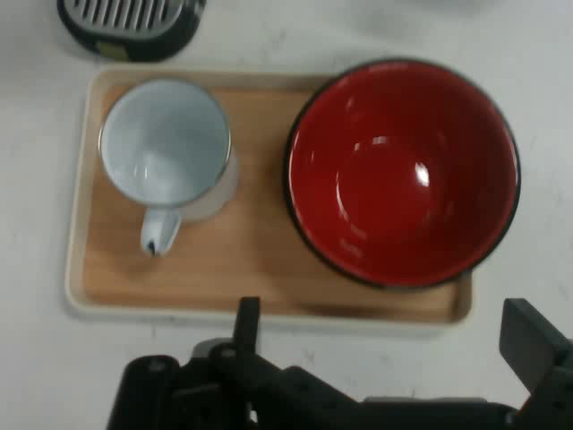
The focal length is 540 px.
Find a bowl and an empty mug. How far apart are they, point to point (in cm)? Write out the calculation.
Bowl: at (403, 169), depth ≈ 41.9 cm
Empty mug: at (166, 149), depth ≈ 38.3 cm
Gap in the image plane ≈ 17.6 cm
Depth gap = 41.9 − 38.3 = 3.6 cm
Total distance = √(gap in the image plane² + depth gap²) = √(17.6² + 3.6²) = 18.0 cm
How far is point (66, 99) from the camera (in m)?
0.443
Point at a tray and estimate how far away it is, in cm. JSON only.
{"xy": [252, 260], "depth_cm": 41.9}
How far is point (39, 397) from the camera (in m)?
0.409
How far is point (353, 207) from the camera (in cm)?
41.5
